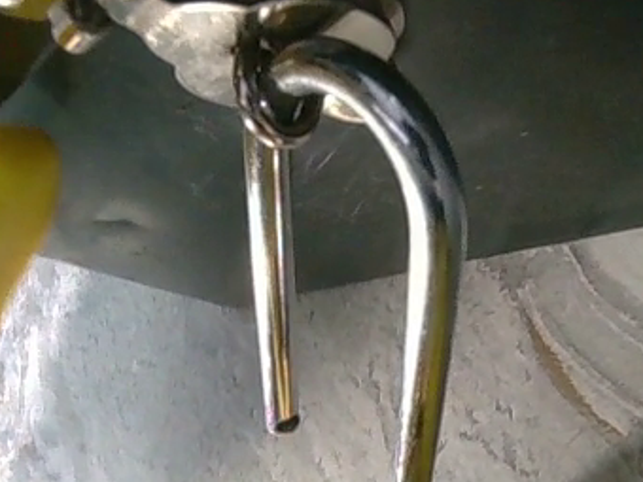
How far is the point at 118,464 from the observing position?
21.3 cm

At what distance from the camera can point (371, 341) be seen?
136mm

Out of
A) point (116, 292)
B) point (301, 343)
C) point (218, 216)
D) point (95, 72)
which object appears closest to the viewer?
point (95, 72)

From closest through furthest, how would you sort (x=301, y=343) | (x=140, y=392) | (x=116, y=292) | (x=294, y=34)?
(x=294, y=34) < (x=301, y=343) < (x=140, y=392) < (x=116, y=292)

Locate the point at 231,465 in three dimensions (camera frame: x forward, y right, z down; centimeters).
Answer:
(16.2, -2.0, 5.0)

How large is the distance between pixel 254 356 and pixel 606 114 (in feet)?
0.355

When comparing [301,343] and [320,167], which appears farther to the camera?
[301,343]

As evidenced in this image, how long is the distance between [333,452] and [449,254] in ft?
0.270

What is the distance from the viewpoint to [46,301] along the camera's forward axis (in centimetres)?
31.7

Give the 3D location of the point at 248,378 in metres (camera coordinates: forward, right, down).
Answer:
(0.167, -0.016, 0.031)

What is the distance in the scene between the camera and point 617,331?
95 mm

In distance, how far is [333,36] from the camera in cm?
6.7

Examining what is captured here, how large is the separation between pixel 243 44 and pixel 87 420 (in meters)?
0.199

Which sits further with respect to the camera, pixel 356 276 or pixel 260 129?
pixel 356 276

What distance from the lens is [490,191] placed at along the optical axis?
0.098m

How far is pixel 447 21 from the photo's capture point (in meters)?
0.070

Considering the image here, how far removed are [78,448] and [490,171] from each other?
19.5 centimetres

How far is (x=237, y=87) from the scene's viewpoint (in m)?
0.072

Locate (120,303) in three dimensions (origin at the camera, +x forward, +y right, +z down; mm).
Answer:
(247, -65, 21)

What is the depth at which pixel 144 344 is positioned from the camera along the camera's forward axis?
0.220 m

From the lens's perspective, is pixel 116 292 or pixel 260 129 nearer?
pixel 260 129

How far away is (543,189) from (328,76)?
4.2cm
